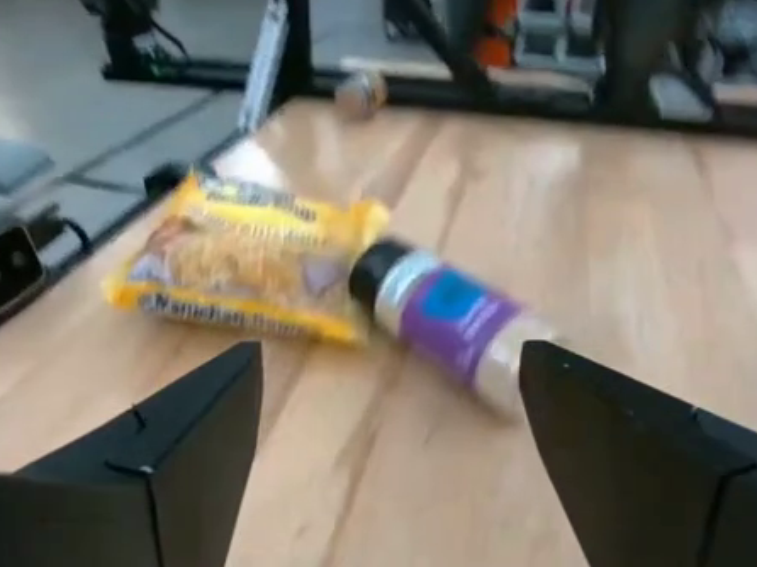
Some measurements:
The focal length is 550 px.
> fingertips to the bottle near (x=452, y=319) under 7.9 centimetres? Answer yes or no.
No.
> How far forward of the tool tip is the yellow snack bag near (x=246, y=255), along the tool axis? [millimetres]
Approximately 189 millimetres.
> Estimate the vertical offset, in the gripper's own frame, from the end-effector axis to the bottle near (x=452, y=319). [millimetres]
58 millimetres down.
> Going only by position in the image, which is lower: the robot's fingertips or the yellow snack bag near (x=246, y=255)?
The robot's fingertips.
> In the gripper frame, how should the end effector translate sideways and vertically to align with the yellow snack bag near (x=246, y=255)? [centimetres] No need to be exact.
6 centimetres left, then 4 centimetres down.
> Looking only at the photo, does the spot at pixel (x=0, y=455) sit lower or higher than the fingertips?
Lower.
